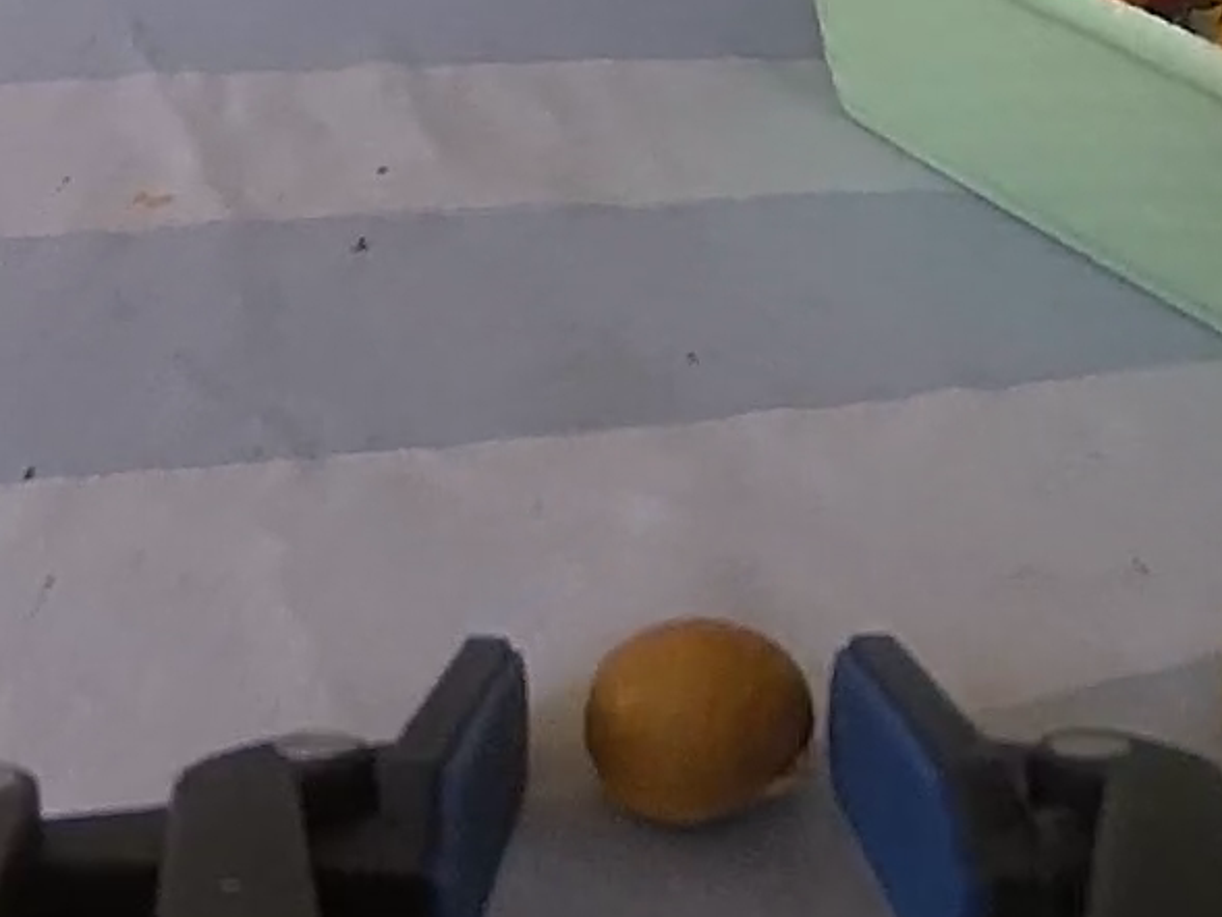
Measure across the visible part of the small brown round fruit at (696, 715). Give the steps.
Physical span ≈ 2.2 cm
Edges: (666, 623), (731, 818)
Apparent span = √((731 − 666)² + (818 − 623)²) = 206 px
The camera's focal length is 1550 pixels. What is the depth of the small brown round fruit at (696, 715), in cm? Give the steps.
Depth = focal length × physical span / apparent span = 1550 × 2.2 / 206 = 16.6 cm
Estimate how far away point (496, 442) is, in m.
0.215
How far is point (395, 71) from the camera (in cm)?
31.0
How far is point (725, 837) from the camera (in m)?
0.163
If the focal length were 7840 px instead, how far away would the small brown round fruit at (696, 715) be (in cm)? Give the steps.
Depth = focal length × physical span / apparent span = 7840 × 2.2 / 206 = 83.7 cm
